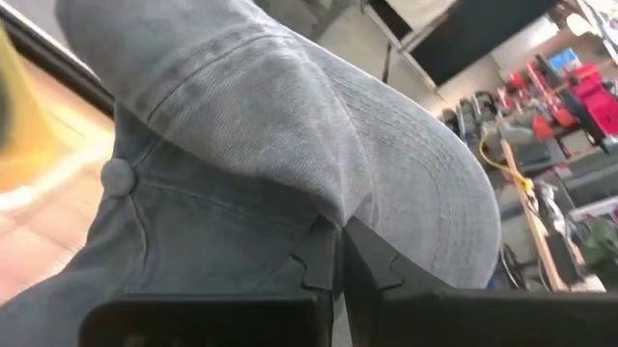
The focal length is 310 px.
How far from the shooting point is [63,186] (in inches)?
10.91

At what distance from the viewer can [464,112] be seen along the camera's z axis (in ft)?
9.852

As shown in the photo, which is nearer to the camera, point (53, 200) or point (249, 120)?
point (249, 120)

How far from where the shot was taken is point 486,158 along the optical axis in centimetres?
241.7

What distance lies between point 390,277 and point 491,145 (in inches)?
109.56

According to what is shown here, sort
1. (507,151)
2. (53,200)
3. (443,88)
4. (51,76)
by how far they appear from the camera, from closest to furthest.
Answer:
1. (53,200)
2. (51,76)
3. (507,151)
4. (443,88)

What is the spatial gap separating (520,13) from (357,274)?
16.812ft

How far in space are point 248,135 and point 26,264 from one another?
25.4 centimetres

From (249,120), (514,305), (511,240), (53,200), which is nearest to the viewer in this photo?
(514,305)

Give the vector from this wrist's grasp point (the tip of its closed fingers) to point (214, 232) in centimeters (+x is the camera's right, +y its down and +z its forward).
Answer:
(-4.4, 0.2, 0.4)

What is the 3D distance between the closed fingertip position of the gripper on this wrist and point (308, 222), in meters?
0.010

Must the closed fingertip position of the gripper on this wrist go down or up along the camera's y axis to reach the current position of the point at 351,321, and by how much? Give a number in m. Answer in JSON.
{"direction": "down", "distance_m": 0.021}

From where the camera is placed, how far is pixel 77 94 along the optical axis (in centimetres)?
32.5

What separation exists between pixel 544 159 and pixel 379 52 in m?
2.408

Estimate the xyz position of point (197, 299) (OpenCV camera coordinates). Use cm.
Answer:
(-1.2, 1.4, 3.4)

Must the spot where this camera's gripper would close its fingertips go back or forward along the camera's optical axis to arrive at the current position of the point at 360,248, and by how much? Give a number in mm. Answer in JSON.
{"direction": "back", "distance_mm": 31}

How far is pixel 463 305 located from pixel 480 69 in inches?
207.85

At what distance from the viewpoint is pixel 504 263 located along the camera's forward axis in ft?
8.857

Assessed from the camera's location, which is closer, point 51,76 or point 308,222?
point 308,222

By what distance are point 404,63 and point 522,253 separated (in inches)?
112.39

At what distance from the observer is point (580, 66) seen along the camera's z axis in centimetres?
235.7

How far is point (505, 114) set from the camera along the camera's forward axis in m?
2.514

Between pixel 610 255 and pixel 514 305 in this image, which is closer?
pixel 514 305

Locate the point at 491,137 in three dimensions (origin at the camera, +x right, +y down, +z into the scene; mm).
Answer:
(1430, -295, 2408)

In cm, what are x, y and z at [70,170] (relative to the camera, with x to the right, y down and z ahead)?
(-21.9, -0.5, 28.7)

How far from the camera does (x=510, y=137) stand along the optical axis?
236.1 centimetres

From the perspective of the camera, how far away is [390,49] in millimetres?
4277
